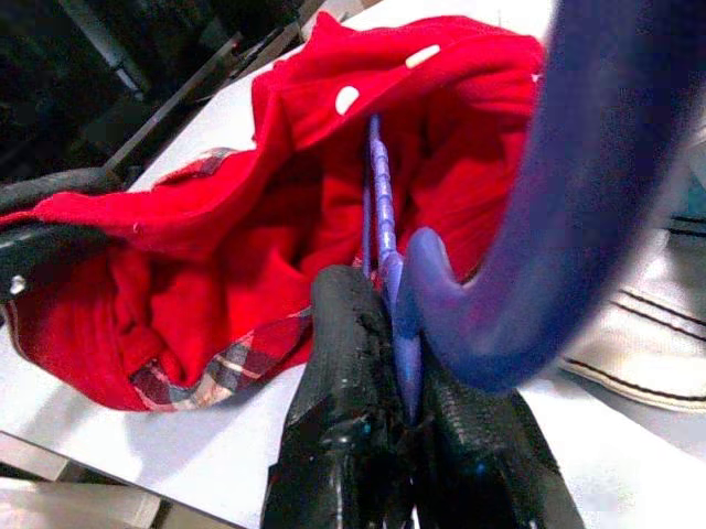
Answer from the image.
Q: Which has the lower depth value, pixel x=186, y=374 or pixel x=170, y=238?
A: pixel x=170, y=238
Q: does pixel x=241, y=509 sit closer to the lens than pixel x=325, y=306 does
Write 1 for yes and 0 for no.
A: 0
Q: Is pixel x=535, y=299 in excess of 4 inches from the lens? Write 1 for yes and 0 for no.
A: 0
